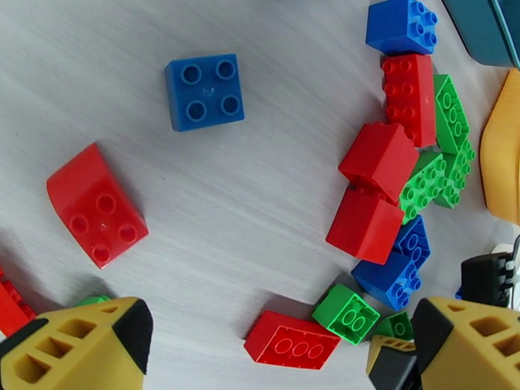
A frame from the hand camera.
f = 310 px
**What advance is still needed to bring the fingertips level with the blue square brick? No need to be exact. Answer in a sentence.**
The fingertips would draw level with the blue square brick after a forward move of 8 cm.

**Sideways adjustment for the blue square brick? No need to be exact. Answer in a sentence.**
For the fingers to line up with the blue square brick, the hand should shift 3 cm left.

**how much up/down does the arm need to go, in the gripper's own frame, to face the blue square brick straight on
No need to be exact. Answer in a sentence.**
The vertical component of the blue square brick's offset from the gripper axis, in the wrist image, is 6 cm up.

